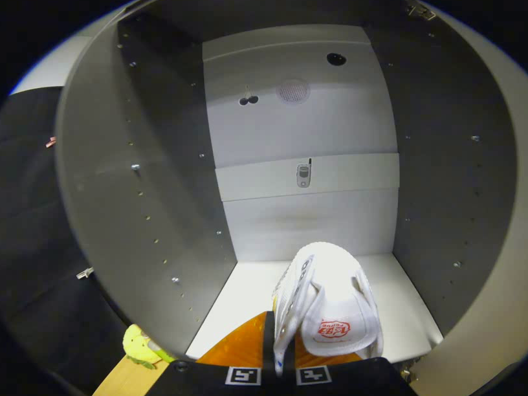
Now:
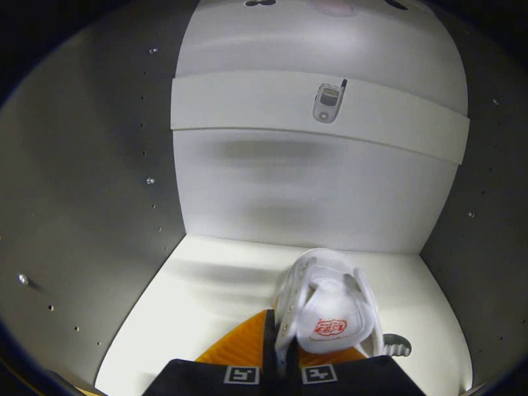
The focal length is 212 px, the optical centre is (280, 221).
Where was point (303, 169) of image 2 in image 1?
[299, 215]
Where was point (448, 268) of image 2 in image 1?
[408, 257]
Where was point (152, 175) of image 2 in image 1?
[219, 229]
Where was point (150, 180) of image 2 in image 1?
[218, 232]
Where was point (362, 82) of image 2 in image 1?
[321, 156]
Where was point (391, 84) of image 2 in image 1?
[337, 153]
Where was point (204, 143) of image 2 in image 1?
[241, 208]
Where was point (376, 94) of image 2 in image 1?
[329, 163]
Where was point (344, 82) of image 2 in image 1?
[310, 160]
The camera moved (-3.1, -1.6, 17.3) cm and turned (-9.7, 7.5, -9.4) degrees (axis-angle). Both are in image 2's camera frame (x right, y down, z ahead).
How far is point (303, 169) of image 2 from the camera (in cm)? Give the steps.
In image 1: (299, 215)
Lens distortion: too large to triangulate
Estimated depth ~ 20.6 cm
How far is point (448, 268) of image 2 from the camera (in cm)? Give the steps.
In image 1: (408, 257)
Lens distortion: too large to triangulate
Estimated depth ~ 19.4 cm
